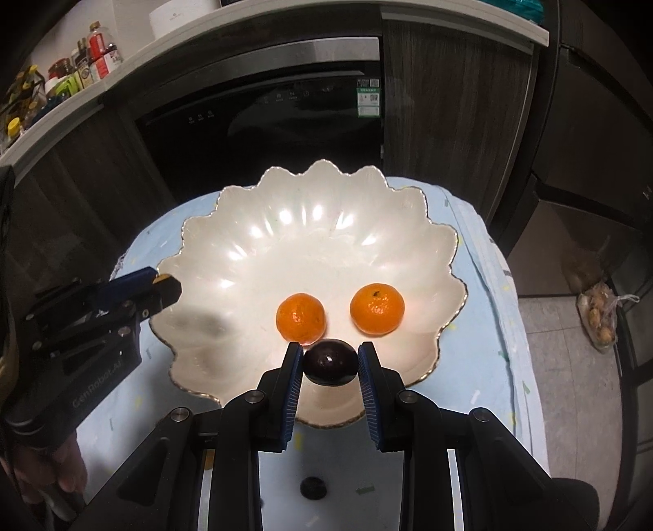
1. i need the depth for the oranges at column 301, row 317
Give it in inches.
7.8 in
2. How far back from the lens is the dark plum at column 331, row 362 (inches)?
4.3 in
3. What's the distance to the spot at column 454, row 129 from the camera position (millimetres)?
414 mm
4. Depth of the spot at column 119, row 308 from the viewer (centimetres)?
9.8 cm
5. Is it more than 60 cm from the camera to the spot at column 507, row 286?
no
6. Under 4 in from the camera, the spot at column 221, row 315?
no
